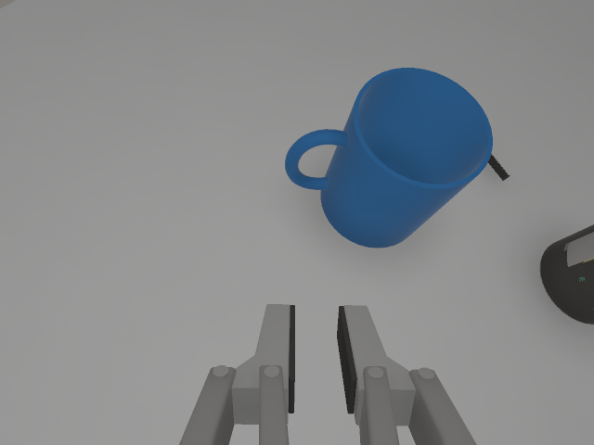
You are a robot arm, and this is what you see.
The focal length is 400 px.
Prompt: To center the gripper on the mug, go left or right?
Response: Right, judging by the image.

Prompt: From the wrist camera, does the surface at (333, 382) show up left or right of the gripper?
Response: Easy: right.

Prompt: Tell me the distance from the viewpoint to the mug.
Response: 12.9 inches.

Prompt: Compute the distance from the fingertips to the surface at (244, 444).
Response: Looks like 6.2 inches.

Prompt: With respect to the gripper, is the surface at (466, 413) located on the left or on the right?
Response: Right for the surface at (466, 413).

